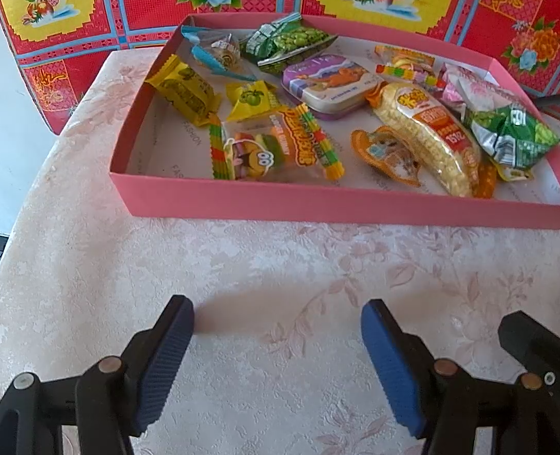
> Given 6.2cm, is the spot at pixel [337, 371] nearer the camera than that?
no
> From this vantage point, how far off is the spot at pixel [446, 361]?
7.3cm
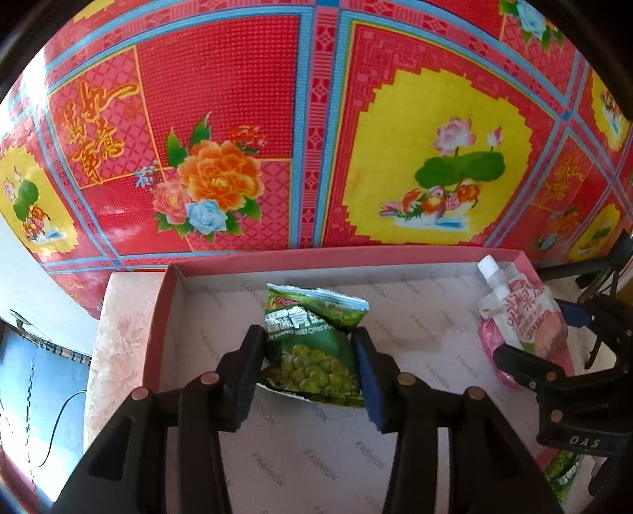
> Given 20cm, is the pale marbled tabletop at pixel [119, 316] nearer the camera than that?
yes
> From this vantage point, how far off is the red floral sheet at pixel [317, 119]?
8.5cm
